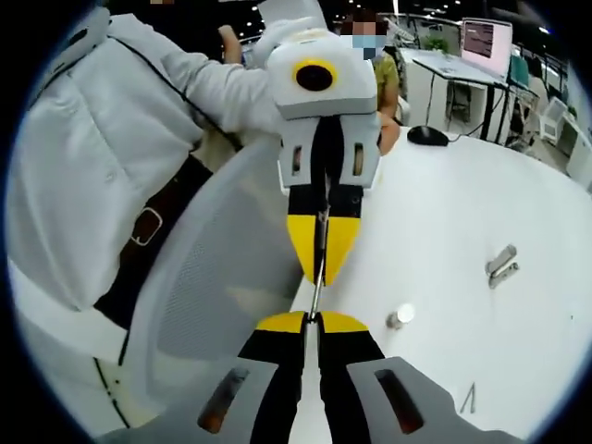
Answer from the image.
Of pixel x=248, y=135 and pixel x=276, y=322, which one is farther from the camera?
pixel x=248, y=135

depth from camera for the mouse near x=425, y=136
(in meters)
roughly 0.365 meters

Figure out whether pixel x=405, y=370 or pixel x=224, y=275 is nearer the camera.
pixel x=405, y=370

Estimate the camera's range to pixel x=166, y=360. (in meters)
roughly 0.142 meters

